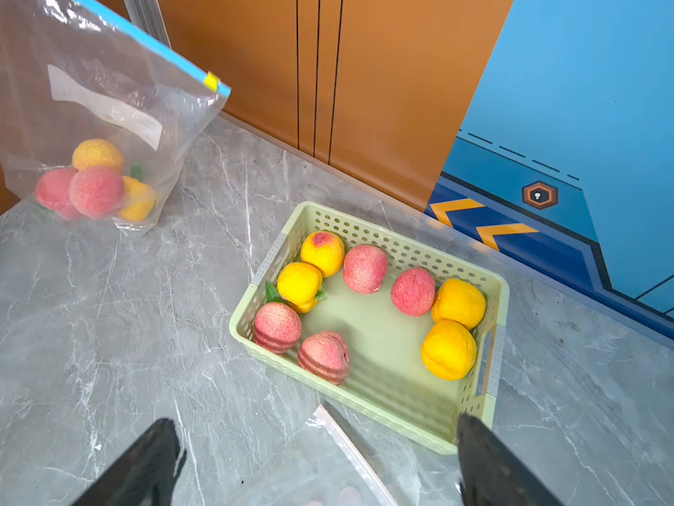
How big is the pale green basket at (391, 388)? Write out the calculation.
Real span ~ 29.8 cm
Edges: (264, 260), (498, 379)
Apparent span = sqrt((498 - 264)**2 + (379 - 260)**2) = 263 px
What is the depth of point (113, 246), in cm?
55.1
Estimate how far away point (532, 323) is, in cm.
50.3
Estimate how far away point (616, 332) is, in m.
0.499
